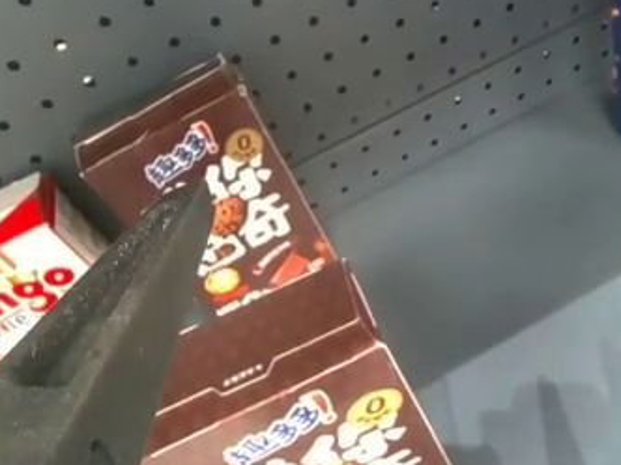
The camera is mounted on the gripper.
**Question:** Depth reading at the spot at pixel 72,81?
**Answer:** Measured from the camera, the spot at pixel 72,81 is 14 in away.

**Question:** I'd like the distance from the camera to the spot at pixel 358,42.
**Answer:** The estimated depth of the spot at pixel 358,42 from the camera is 15 in.

**Question:** Tell me the distance between the camera and the spot at pixel 535,464.
**Answer:** Seen from the camera, the spot at pixel 535,464 lies at a depth of 12 in.

**Question:** Tell me the distance between the camera and the spot at pixel 141,90.
**Answer:** Relative to the camera, the spot at pixel 141,90 sits at a depth of 14 in.

**Question:** Estimate the distance from the camera to the spot at pixel 232,236.
**Answer:** Seen from the camera, the spot at pixel 232,236 lies at a depth of 15 in.

**Question:** What is the Euclidean distance between the spot at pixel 358,42 and the spot at pixel 535,464?
**Answer:** The segment joining the spot at pixel 358,42 and the spot at pixel 535,464 has a length of 10 in.

**Question:** the depth at the spot at pixel 433,43?
**Answer:** From where the picture was taken, the spot at pixel 433,43 is about 16 in away.

**Question:** What is the distance between the camera and the spot at pixel 528,122?
**Answer:** The range from the camera to the spot at pixel 528,122 is 18 in.

